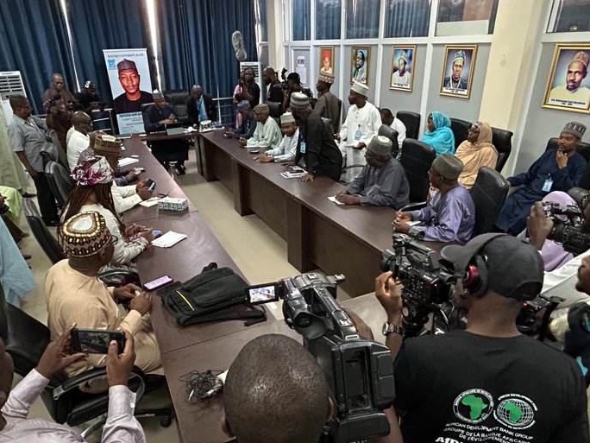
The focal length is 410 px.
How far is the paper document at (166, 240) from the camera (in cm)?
290.0
